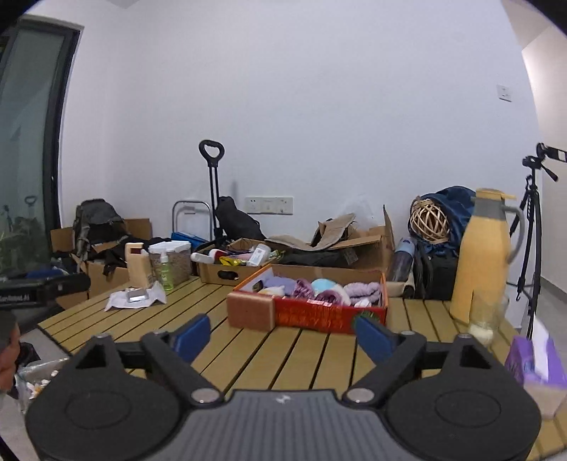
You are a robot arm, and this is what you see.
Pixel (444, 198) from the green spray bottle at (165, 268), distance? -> 106.6 cm.
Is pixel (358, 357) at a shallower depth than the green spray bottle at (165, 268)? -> Yes.
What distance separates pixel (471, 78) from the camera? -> 83.0 cm.
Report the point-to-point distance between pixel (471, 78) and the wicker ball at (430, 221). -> 82.7 cm.
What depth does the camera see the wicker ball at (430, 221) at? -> 95.0 cm.
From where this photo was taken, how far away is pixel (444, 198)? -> 92.3 cm.
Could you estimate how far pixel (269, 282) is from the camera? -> 70.2 cm.
